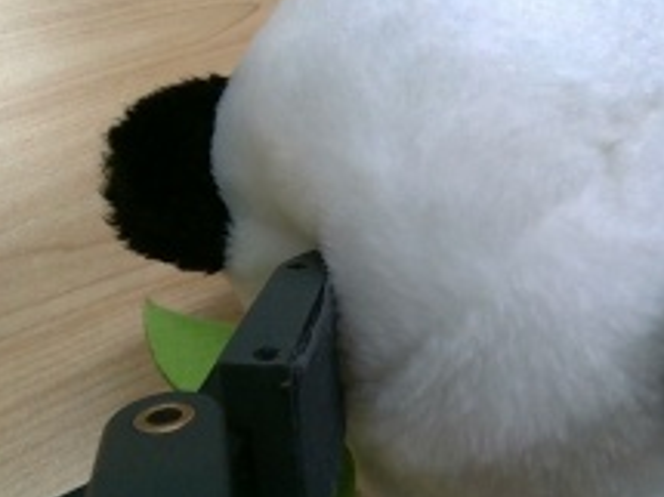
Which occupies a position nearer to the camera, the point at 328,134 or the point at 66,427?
the point at 328,134

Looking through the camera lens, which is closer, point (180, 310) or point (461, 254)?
point (461, 254)

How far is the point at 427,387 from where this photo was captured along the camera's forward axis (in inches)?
3.53

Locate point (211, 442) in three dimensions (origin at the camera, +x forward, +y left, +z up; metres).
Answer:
(0.068, 0.012, -0.019)

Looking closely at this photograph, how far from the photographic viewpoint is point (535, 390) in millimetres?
86

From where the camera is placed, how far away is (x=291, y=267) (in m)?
0.10

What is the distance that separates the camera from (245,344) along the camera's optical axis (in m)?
0.08

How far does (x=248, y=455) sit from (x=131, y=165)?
80 mm

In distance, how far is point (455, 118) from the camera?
0.314 ft

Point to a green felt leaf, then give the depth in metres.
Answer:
(180,344), 0.142 metres

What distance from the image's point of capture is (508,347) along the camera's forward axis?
0.09 meters

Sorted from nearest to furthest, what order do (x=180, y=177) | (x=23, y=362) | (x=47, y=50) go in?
1. (x=180, y=177)
2. (x=23, y=362)
3. (x=47, y=50)

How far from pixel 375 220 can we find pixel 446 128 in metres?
0.02

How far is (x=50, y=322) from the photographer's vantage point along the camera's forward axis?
162mm

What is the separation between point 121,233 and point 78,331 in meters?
0.03

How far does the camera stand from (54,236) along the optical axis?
0.18 m

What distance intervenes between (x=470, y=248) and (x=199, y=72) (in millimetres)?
154

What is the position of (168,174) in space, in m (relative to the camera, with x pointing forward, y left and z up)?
(0.134, 0.030, 0.014)
